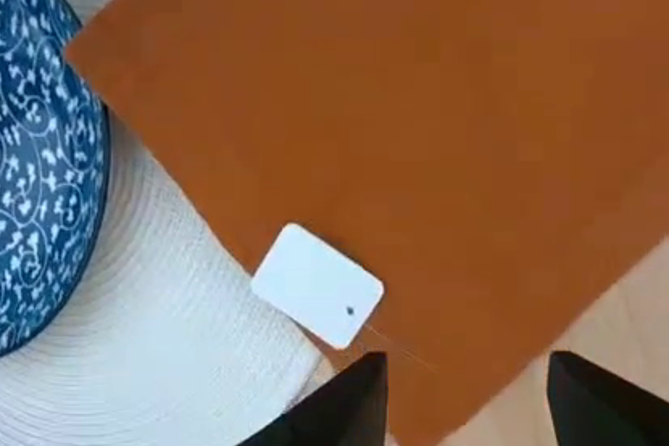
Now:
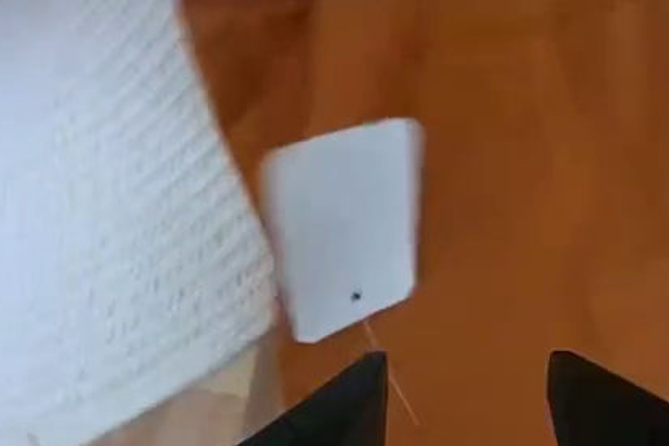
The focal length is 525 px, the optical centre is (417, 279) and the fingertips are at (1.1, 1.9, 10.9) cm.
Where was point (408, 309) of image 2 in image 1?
[386, 302]
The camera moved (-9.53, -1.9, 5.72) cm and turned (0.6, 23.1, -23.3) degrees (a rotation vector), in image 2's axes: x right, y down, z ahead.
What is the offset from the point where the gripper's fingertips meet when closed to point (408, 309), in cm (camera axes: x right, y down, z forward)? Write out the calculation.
Same point in image 1: (386, 302)
Lens distortion: small
Without the rotation = (386, 302) rotated by (-0.6, -23.1, 23.3) degrees = (153, 248)
Shift in x = 153 - 408 = -255 px
Pixels from centre = 153 - 417 = -264 px
Depth = (focal length * move right - pixels from centre * move ahead) / shift = (525 * (-9.53) - (-264) * 5.72) / (-255) = (-5003.25 - (-1510.08)) / (-255) = -3493.17 / (-255) = 13.7 cm
Right of the camera = (x - centre x) * depth / focal length = (408 - 417) * 13.7 / 525 = -0.2 cm
Down from the camera = (y - centre y) * depth / focal length = (309 - 279) * 13.7 / 525 = 0.8 cm
Offset = (right, down, depth) - fingertips = (-0.2, 0.8, 13.7) - (1.1, 1.9, 10.9) = (-1.3, -1.1, 2.8) cm
Between the fingers? no
